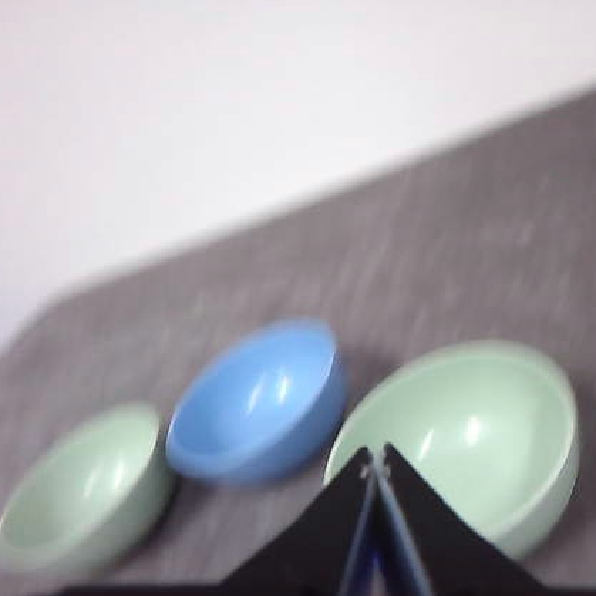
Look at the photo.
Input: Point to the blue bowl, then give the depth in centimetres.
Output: [261, 401], 50.9 centimeters
